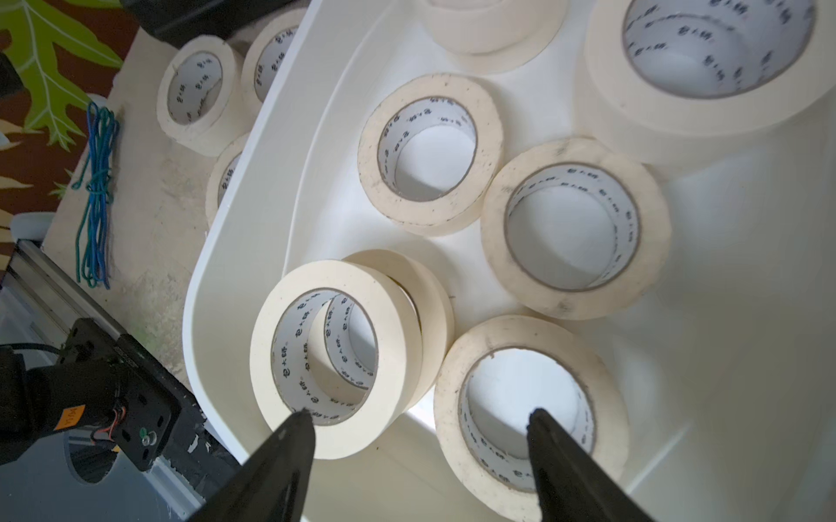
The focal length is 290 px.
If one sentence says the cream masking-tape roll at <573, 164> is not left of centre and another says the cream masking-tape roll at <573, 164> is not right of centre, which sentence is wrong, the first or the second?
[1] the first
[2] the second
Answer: 2
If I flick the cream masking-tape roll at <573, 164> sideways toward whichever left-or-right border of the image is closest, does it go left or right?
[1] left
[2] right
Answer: 2
